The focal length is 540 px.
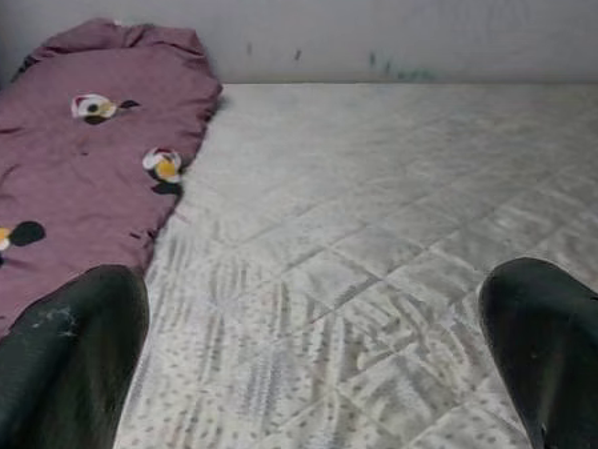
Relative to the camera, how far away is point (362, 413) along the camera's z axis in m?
0.514

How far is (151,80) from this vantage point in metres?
1.138

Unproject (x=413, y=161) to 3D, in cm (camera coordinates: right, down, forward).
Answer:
(20.0, -10.8, 96.6)

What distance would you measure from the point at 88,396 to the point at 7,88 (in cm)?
121.8

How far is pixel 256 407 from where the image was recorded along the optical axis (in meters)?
0.520

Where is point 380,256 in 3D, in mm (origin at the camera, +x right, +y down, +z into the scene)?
(108, 44, 730)

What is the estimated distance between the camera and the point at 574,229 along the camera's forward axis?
78.8 cm

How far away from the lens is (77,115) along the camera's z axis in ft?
3.439

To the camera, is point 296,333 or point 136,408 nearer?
point 136,408

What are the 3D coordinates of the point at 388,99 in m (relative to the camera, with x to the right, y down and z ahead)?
(0.195, -0.272, 1.218)

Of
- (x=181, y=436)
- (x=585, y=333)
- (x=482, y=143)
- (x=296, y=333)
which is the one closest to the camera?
(x=585, y=333)

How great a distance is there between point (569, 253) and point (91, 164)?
736 mm

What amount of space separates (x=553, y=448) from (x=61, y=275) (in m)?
0.668

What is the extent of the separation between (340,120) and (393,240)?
1.395ft

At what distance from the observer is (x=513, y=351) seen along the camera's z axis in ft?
0.294

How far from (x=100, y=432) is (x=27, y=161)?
0.941m

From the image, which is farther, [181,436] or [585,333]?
[181,436]

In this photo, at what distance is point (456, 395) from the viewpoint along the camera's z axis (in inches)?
20.99

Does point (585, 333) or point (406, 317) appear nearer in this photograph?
point (585, 333)

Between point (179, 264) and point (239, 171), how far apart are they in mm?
271

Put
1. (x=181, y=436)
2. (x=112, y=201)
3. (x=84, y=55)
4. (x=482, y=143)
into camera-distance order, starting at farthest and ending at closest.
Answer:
(x=84, y=55)
(x=482, y=143)
(x=112, y=201)
(x=181, y=436)

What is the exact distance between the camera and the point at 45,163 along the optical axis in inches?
35.48

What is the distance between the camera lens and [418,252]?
0.739 metres
